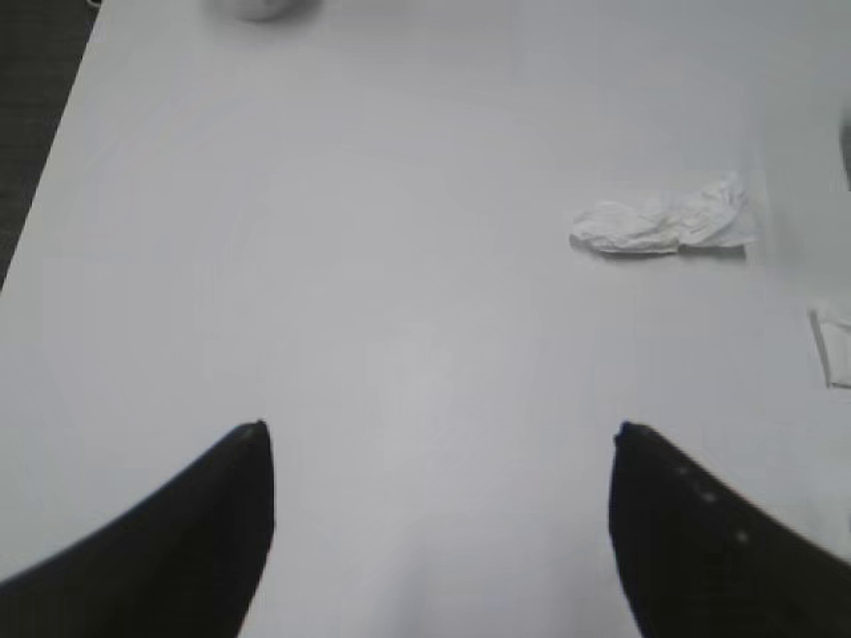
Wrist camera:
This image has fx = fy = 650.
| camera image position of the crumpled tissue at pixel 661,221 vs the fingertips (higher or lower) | higher |
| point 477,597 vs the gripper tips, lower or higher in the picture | lower |
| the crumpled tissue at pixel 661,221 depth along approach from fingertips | 27 cm |
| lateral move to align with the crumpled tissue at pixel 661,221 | right 13 cm |
